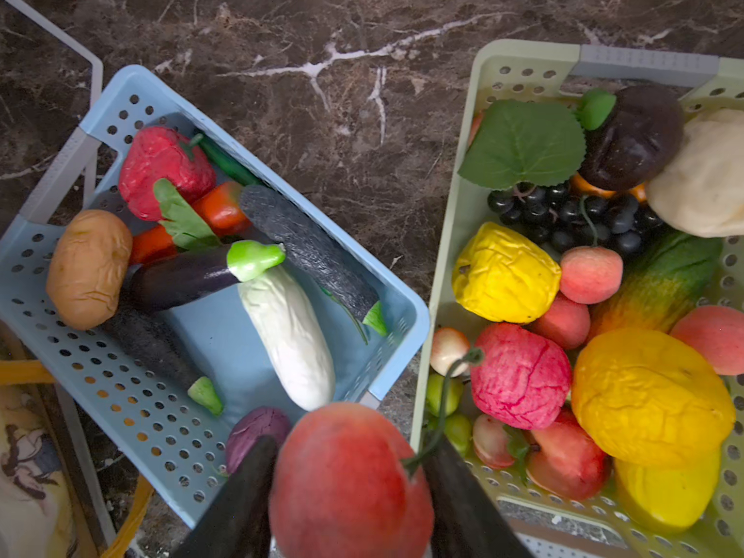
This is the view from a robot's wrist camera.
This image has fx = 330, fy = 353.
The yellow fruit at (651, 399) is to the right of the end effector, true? Yep
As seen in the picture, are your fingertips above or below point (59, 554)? Above
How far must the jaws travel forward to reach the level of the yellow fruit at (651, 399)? Approx. 6.1 cm
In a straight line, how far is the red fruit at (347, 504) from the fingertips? Approx. 2.8 cm
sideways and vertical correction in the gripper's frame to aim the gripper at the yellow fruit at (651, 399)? Right by 16.1 cm and down by 5.0 cm
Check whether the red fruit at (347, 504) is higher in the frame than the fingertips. Nope
